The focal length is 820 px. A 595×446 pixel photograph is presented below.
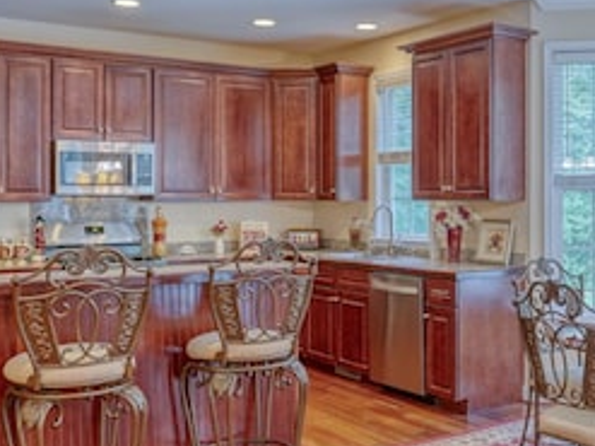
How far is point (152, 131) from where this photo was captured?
667 centimetres

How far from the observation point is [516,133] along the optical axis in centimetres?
536

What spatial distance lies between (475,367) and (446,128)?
1.66 m

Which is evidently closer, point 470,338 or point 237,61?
point 470,338

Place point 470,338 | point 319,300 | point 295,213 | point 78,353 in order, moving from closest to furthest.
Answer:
point 78,353 → point 470,338 → point 319,300 → point 295,213

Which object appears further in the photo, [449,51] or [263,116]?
[263,116]

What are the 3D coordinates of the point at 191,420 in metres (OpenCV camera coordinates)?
(-0.44, 0.85, 3.65)

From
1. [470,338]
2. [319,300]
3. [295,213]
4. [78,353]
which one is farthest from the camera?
[295,213]

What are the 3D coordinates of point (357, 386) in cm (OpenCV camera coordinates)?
(45, 118, 594)

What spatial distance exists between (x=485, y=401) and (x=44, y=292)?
10.2 feet

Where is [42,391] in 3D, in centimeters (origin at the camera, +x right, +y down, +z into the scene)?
(-87, 58, 301)

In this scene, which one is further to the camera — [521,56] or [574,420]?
[521,56]

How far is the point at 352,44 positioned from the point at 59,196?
2724 millimetres

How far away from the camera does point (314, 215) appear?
7700 mm

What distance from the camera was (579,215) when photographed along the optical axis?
5.34 metres

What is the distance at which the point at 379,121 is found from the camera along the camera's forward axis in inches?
273

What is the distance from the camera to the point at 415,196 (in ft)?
19.8

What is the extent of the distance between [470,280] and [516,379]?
2.60 feet

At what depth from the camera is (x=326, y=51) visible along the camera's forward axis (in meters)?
7.49

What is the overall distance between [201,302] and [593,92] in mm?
3105

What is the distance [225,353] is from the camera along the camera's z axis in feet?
11.0

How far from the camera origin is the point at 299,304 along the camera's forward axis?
3.45 metres

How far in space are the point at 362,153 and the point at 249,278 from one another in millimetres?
3656
